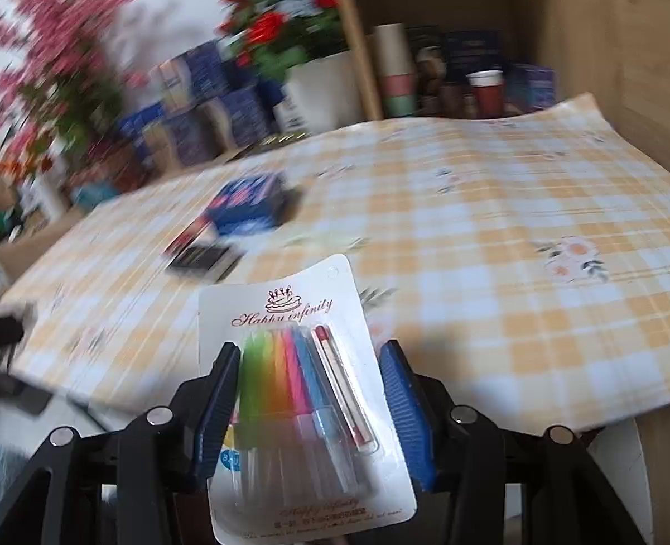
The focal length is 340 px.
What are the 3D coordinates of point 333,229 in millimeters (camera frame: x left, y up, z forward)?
(1, 44, 355)

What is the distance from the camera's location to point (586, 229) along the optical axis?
10.20 inches

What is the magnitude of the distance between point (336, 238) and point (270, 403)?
242 mm

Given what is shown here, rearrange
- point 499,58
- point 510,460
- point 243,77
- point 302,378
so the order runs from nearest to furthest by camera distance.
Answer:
point 510,460 → point 302,378 → point 499,58 → point 243,77

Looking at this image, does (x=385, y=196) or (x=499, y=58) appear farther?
(x=499, y=58)

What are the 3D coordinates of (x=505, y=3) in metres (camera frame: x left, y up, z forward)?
(-0.474, 0.710, 0.624)

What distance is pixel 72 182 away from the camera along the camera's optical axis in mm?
801

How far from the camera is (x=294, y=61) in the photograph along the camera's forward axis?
0.509 m

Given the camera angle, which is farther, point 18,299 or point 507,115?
point 507,115

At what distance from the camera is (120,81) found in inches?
35.02

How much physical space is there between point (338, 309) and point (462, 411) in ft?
0.228

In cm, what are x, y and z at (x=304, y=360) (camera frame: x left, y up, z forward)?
(1.1, -3.2, 12.4)

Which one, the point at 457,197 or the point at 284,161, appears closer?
the point at 457,197

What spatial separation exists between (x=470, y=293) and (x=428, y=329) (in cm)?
4.6

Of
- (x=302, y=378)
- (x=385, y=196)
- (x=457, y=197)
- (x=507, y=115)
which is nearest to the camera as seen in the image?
(x=302, y=378)

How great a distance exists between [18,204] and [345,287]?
202.3cm

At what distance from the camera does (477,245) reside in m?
0.279

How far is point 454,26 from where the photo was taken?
2.309ft

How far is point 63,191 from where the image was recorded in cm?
111.1

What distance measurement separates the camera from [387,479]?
0.099 metres

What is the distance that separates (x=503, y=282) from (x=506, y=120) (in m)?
0.485

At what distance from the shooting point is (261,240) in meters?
0.371

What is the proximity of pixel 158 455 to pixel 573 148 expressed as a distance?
57.8 centimetres
